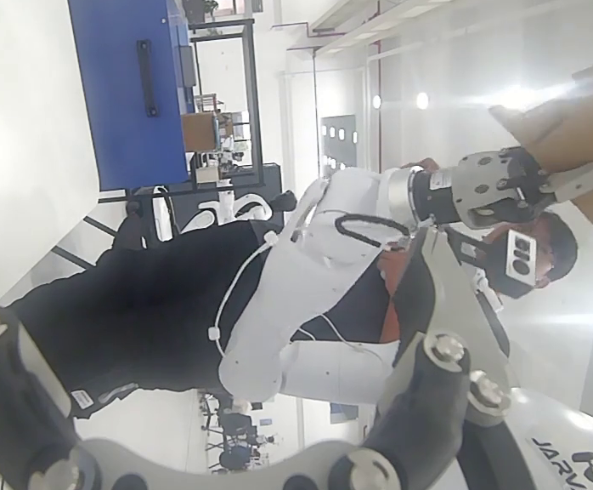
Q1. Give me the range from the camera to point (565, 371). [cm] Roughly is fine.
A1. 490

Q2. Along the viewing direction, how far away is point (117, 64) in cm? Roughly is fine.
A2. 67

Q3. which one closer to camera, point (93, 129) or point (353, 99)?
A3. point (93, 129)

Q4. closer one? point (278, 139) / point (196, 125)
A4. point (196, 125)

Q5. Let me know the depth of point (428, 95). [cm] Roughly is fine.
A5. 677

Q6. Distance between point (565, 371) and point (196, 125) please
[cm] Roughly is fine.
A6. 534

Q7. how far apart point (353, 99) and point (278, 139)
[cm] Roughly is fine.
A7. 161

